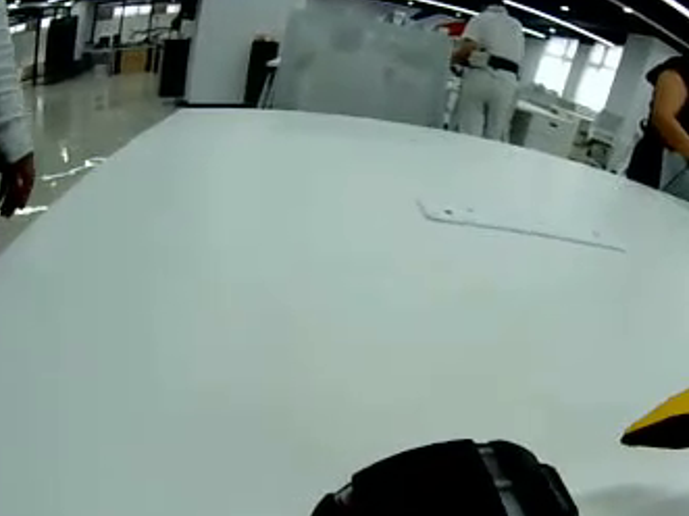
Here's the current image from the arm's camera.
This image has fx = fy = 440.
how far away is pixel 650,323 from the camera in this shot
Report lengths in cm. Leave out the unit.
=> 36.4
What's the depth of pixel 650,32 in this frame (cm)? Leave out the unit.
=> 459.6
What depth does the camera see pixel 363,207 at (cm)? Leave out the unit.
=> 50.7
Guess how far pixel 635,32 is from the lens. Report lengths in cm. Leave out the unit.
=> 486.7
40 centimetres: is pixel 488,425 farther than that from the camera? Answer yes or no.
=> No
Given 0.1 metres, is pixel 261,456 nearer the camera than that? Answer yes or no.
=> No
